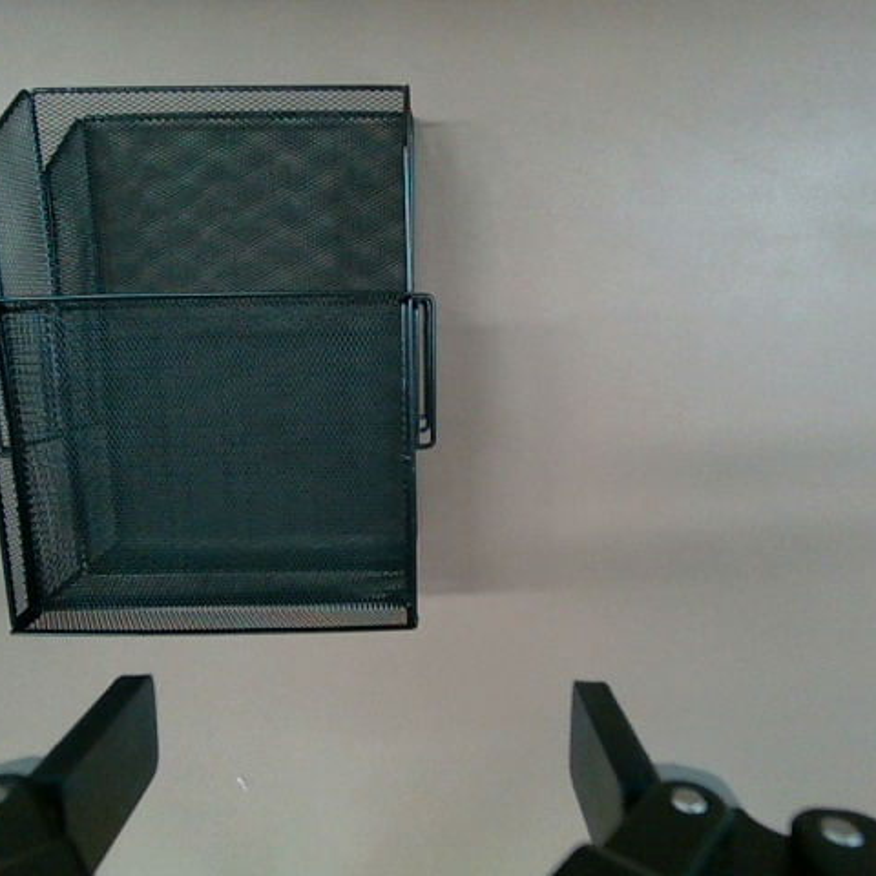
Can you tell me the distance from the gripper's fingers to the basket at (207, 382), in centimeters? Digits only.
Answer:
42.0
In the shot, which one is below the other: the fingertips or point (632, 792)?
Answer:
point (632, 792)
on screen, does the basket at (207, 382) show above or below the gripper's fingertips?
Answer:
above
